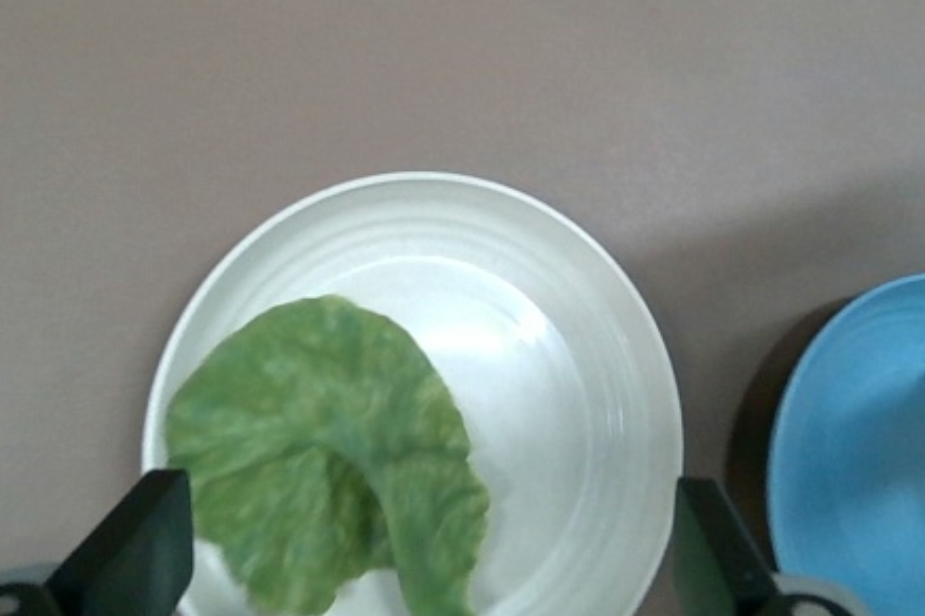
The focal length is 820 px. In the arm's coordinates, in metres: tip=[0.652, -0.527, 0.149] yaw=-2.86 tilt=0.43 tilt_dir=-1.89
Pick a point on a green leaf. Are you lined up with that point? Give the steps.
Green leaf: at (316, 430)
Where the gripper would land: (364, 479)
Gap right in the picture ≈ -0.017 m
Gap up in the picture ≈ 0.017 m
Picture right, in the arm's axes = (cos(yaw), sin(yaw)) = (cos(-2.86), sin(-2.86)) = (-0.961, -0.278)
Picture up, in the arm's axes = (-sin(yaw), cos(yaw)) = (0.278, -0.961)
Move = gap right · picture right + gap up · picture up = -0.017 · (-0.961, -0.278) + 0.017 · (0.278, -0.961) = (0.021, -0.012) m
Target = tip + move = (0.652, -0.527) + (0.021, -0.012) = (0.673, -0.539) m
Distance to move = √(0.021² + (-0.012)²) = 0.024 m
Lined up (within 0.02 m)? 0.024 ≥ 0.02, so no
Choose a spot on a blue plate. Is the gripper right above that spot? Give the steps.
Blue plate: at (881, 513)
Where the gripper would land: (364, 479)
Gap right in the picture ≈ 0.222 m
Gap up in the picture ≈ -0.023 m
Picture right, in the arm's axes = (cos(yaw), sin(yaw)) = (cos(-2.86), sin(-2.86)) = (-0.961, -0.278)
Picture up, in the arm's axes = (-sin(yaw), cos(yaw)) = (0.278, -0.961)
Move = gap right · picture right + gap up · picture up = 0.222 · (-0.961, -0.278) + (-0.023) · (0.278, -0.961) = (-0.220, -0.040) m
Target = tip + move = (0.652, -0.527) + (-0.220, -0.040) = (0.432, -0.567) m
Distance to move = √((-0.220)² + (-0.040)²) = 0.224 m
Lined up (within 0.02 m)? 0.224 ≥ 0.02, so no
